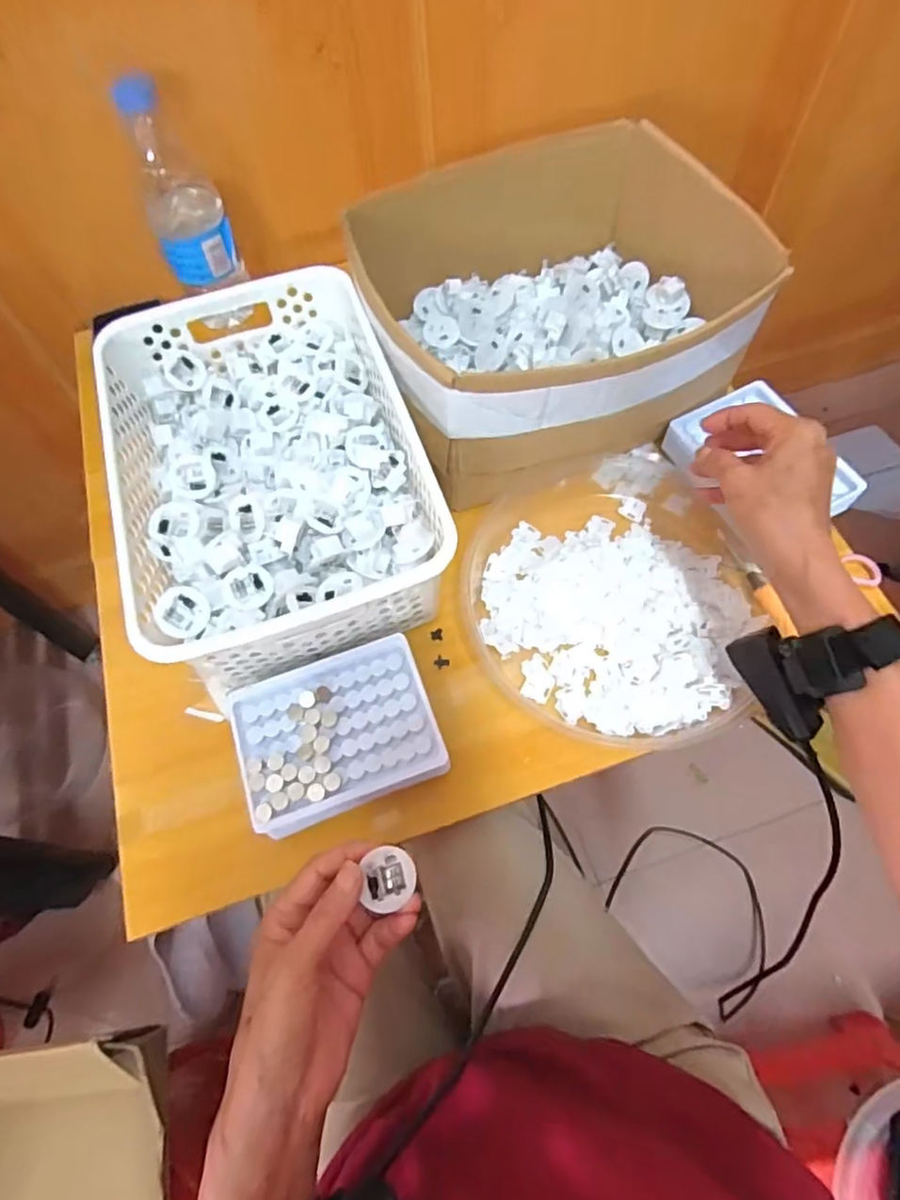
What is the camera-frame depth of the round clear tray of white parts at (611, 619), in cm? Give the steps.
Edges: (637, 448), (637, 747)
Physical size across the view ≈ 23.6 cm
Size in pixels = 747 − 448 = 299 px
Focal length ≈ 610 px
Depth = focal length × physical size ÷ size in pixels = 610 × 23.6 ÷ 299 = 48.1 cm
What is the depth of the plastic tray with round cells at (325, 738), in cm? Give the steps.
Edges: (240, 773), (430, 704)
Physical size across the view ≈ 14.1 cm
Size in pixels = √((430 − 240)² + (773 − 704)²) = 202 px
Depth = focal length × physical size ÷ size in pixels = 610 × 14.1 ÷ 202 = 42.6 cm
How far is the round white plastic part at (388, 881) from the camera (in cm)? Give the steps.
Edges: (387, 845), (387, 915)
Physical size across the view ≈ 3.9 cm
Size in pixels = 915 − 845 = 70 px
Depth = focal length × physical size ÷ size in pixels = 610 × 3.9 ÷ 70 = 34.0 cm
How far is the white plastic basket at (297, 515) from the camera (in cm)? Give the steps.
Edges: (175, 300), (323, 657)
Physical size across the view ≈ 29.9 cm
Size in pixels = √((323 − 175)² + (657 − 300)²) = 386 px
Depth = focal length × physical size ÷ size in pixels = 610 × 29.9 ÷ 386 = 47.3 cm
